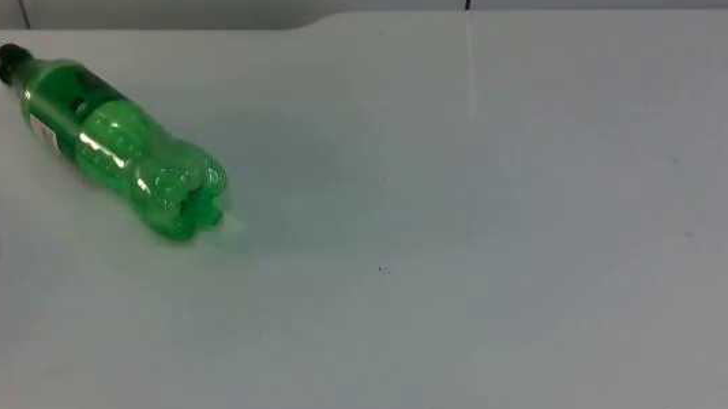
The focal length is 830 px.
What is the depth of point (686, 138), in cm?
60.0
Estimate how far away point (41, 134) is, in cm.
59.0
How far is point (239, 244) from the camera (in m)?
0.552
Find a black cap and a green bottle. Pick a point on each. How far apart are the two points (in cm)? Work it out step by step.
Black cap: at (8, 55), depth: about 63.5 cm
Green bottle: at (172, 182), depth: about 52.2 cm
Gap in the image plane: about 18.0 cm
Depth gap = 63.5 - 52.2 = 11.3 cm
Distance = sqrt(gap in the image plane^2 + depth gap^2) = sqrt(18.0^2 + 11.3^2) = 21.3 cm
